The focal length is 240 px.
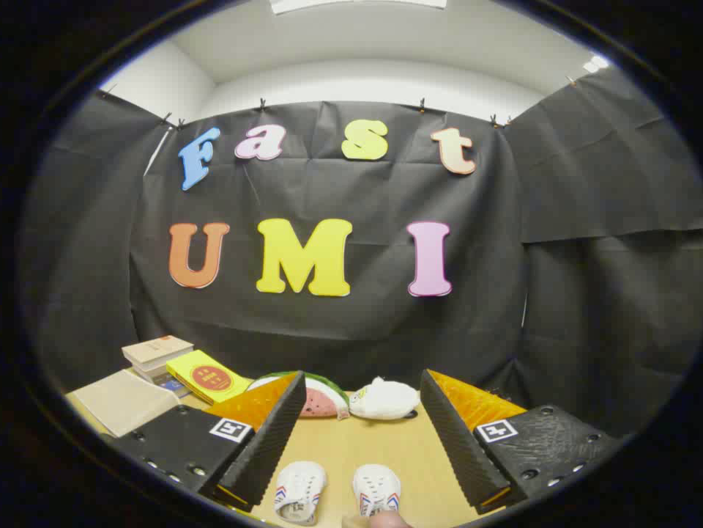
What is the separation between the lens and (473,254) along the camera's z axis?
841 mm

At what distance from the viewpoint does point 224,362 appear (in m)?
0.79

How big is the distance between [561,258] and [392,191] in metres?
0.73

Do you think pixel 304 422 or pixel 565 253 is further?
pixel 565 253

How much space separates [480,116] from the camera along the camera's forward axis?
2.881ft

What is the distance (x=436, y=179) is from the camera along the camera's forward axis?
0.87 m

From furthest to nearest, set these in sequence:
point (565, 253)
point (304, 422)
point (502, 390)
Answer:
point (502, 390)
point (565, 253)
point (304, 422)

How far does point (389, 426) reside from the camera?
474mm

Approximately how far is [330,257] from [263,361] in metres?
0.53

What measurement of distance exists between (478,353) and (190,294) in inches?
48.63

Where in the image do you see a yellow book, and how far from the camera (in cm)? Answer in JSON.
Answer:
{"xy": [208, 375], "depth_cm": 54.7}

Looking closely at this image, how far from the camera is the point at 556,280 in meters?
0.62

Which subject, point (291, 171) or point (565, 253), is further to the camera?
point (291, 171)

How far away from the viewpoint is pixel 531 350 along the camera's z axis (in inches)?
26.94

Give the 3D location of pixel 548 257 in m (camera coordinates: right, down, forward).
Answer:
(0.758, -0.034, 0.680)

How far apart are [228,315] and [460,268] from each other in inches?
36.48

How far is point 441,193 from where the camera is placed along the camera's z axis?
2.838 ft

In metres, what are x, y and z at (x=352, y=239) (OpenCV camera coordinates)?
(0.003, -0.102, 0.857)

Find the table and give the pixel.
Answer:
(372, 448)
